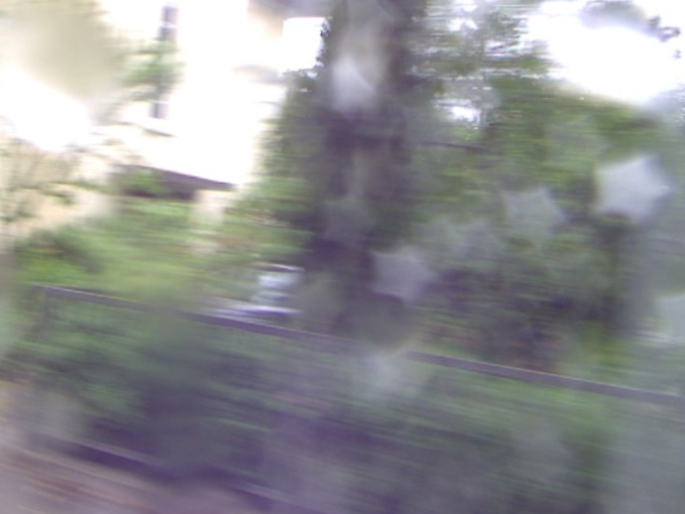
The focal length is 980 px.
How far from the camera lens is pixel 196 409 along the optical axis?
5034 mm

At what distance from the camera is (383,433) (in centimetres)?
450

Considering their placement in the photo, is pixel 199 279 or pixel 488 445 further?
pixel 199 279

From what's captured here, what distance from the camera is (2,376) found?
9181mm

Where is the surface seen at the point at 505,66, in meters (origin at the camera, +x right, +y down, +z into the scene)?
(1.44, -1.63, 8.89)

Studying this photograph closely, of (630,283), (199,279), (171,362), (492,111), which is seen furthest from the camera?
(630,283)

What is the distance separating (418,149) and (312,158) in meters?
0.63

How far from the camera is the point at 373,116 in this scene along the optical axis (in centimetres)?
556

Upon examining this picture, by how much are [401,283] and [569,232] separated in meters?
7.48

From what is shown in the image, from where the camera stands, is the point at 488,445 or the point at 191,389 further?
the point at 191,389

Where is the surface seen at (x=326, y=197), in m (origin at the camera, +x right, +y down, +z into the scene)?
(-0.10, -0.33, 5.63)

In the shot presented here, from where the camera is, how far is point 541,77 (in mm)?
9187

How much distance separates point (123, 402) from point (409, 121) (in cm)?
224

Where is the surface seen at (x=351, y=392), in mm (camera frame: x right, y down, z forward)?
(37, 632, 4780)

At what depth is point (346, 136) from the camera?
18.7ft

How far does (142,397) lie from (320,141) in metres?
1.70

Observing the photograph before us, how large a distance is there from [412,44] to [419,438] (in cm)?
228

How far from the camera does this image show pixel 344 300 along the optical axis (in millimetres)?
5611

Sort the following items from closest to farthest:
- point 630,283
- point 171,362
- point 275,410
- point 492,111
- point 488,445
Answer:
1. point 488,445
2. point 275,410
3. point 171,362
4. point 492,111
5. point 630,283

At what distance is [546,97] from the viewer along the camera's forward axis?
8961 mm

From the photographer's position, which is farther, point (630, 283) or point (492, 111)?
point (630, 283)

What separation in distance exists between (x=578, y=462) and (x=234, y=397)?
1.70 m

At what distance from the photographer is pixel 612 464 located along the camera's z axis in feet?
13.5
